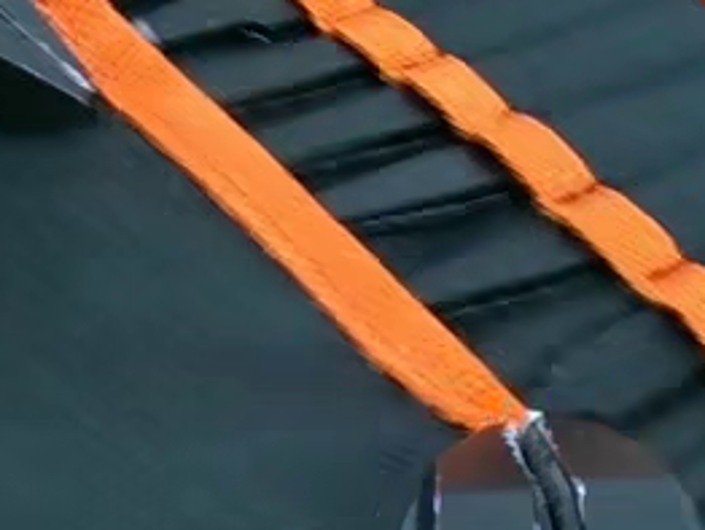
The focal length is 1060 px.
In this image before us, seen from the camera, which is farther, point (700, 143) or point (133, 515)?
point (700, 143)

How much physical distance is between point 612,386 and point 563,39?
0.229ft

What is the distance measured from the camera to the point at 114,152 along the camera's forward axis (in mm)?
134

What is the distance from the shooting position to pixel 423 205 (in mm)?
135

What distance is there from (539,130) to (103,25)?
0.198 feet

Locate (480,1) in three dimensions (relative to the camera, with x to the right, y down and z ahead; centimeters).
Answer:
(2.1, -4.1, 17.2)

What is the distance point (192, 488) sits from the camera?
0.101 meters

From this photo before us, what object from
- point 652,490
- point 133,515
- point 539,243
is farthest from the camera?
point 539,243

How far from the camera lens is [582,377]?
0.118 meters

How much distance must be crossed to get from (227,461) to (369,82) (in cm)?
7.1

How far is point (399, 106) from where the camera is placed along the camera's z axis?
0.150m

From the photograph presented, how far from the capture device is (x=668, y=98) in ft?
0.519

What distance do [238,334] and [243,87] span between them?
0.044 m

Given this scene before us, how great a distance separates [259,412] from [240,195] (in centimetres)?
3.3

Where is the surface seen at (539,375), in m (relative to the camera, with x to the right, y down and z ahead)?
(0.021, 0.013, 0.118)

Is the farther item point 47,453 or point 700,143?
point 700,143

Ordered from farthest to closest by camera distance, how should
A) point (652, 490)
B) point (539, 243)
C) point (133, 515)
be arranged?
point (539, 243) > point (133, 515) > point (652, 490)

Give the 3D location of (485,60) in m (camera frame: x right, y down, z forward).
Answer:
(0.020, -0.030, 0.159)

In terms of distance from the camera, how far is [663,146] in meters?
0.149

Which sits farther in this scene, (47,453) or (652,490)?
(47,453)

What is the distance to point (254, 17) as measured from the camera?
160 millimetres

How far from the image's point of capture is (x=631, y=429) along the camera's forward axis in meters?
0.113
